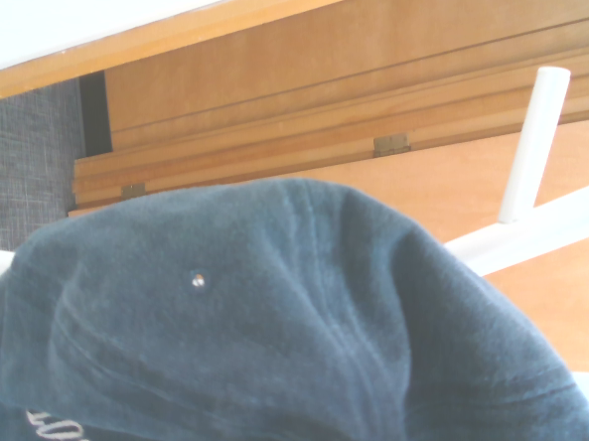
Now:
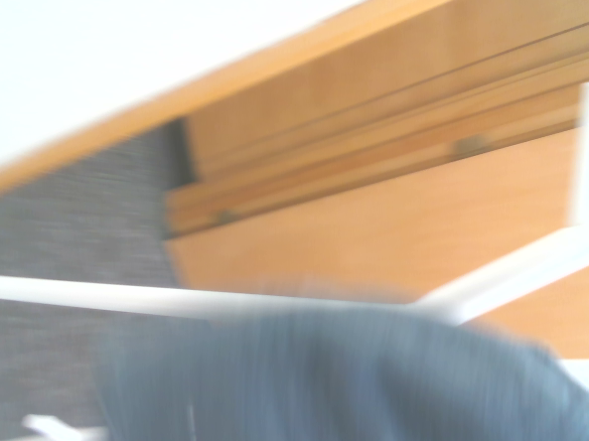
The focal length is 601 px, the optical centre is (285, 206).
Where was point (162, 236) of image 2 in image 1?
[68, 206]
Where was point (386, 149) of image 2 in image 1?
[312, 138]
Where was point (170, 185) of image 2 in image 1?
[82, 153]
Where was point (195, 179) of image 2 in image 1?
[112, 150]
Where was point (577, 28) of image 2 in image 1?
[508, 38]
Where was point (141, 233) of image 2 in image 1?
[44, 201]
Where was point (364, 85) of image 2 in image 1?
[296, 71]
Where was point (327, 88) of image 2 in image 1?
[258, 69]
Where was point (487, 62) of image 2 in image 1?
[419, 62]
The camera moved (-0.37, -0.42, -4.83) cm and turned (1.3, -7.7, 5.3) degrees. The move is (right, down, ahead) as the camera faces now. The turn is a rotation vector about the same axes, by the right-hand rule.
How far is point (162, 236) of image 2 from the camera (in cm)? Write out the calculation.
Same point in image 1: (68, 206)
Lens distortion: small
Corrected for the turn = (68, 206) rotated by (-1.3, 7.7, -5.3) degrees = (157, 235)
Parallax in x = 157 - 162 = -5 px, too small to triangulate
Depth ≈ 194.1 cm
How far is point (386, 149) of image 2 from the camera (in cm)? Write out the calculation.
Same point in image 1: (312, 138)
Lens distortion: small
Corrected for the turn = (312, 138) rotated by (-1.3, 7.7, -5.3) degrees = (388, 145)
Parallax in y = 145 - 149 = -4 px, too small to triangulate
Depth ≈ 158.8 cm
